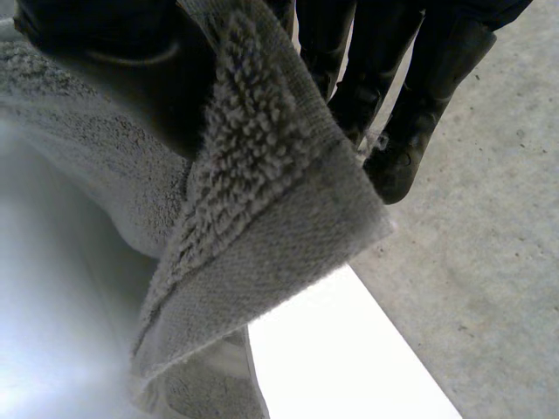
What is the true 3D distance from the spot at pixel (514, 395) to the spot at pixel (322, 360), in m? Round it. Approx. 0.36 m
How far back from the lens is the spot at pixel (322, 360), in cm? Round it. Approx. 51 cm
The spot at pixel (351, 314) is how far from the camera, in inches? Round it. Approx. 25 in
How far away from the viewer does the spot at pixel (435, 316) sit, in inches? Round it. Approx. 26 in
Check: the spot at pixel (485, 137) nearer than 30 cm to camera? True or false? False
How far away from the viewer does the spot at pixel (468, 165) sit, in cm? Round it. Approx. 63 cm
